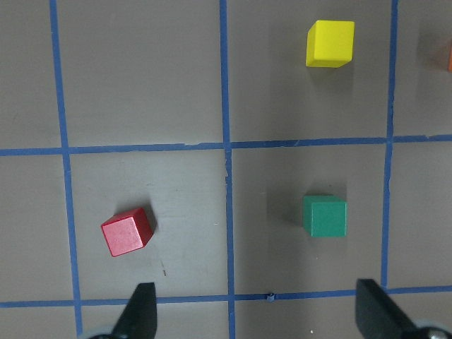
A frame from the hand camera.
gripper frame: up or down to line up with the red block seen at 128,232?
down

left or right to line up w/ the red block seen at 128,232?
left

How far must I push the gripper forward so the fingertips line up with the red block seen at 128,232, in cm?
27.7cm

